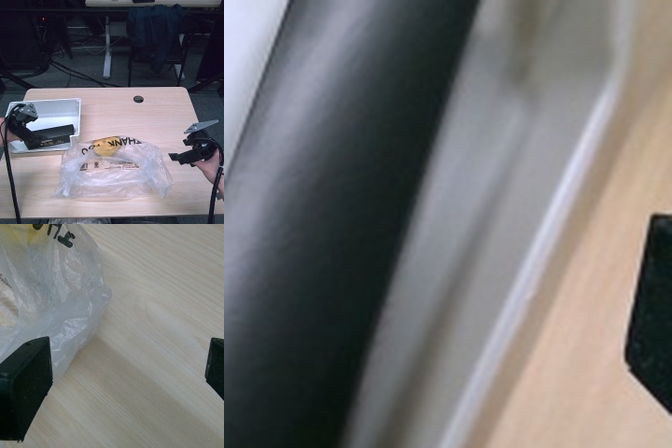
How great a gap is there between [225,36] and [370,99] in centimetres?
10.0

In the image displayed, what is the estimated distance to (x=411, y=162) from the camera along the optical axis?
0.16 m

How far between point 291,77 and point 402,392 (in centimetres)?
10.2

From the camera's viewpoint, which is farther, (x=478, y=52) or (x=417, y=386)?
(x=478, y=52)

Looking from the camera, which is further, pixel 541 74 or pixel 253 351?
pixel 541 74

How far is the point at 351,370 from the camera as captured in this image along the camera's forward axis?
0.508 ft

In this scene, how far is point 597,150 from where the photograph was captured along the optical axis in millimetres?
233

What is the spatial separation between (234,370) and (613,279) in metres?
0.12

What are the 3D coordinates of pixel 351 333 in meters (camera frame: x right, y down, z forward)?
(-0.022, 0.025, 0.156)

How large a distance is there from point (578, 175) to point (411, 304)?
0.205 ft

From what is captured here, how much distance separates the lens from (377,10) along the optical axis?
0.17 metres

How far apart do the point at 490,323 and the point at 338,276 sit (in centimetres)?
5.9

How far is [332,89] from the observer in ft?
0.54

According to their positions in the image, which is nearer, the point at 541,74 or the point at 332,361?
the point at 332,361

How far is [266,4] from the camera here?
0.24m

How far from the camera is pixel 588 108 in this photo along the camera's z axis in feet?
0.70

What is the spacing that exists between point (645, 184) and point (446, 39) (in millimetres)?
92

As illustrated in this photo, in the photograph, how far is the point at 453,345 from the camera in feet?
0.69

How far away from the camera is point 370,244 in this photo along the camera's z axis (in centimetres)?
16.0

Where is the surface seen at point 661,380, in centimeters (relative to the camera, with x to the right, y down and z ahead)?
(2.8, 2.2, 10.1)

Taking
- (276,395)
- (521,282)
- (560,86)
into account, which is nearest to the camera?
(276,395)

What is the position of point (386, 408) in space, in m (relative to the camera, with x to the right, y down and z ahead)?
(-0.019, 0.057, 0.209)

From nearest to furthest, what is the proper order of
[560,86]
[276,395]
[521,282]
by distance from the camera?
[276,395]
[521,282]
[560,86]
